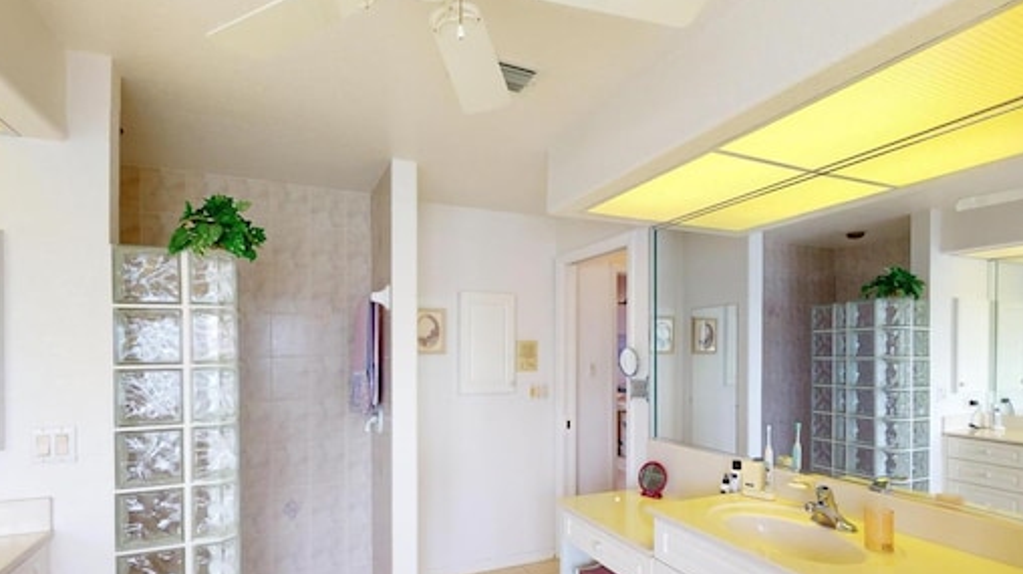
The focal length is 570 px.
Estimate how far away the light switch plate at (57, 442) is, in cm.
184.8
